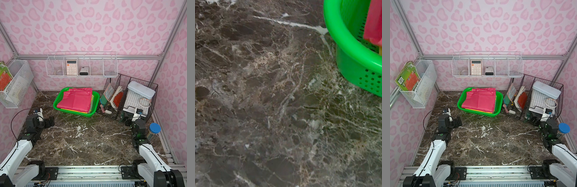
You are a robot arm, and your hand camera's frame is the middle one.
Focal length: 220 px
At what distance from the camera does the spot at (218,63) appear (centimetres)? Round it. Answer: 28 cm
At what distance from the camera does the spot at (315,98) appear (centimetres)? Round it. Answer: 27 cm
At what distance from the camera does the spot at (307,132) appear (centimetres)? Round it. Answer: 25 cm
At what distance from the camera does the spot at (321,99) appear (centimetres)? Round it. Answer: 27 cm
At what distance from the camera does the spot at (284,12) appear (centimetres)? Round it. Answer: 32 cm
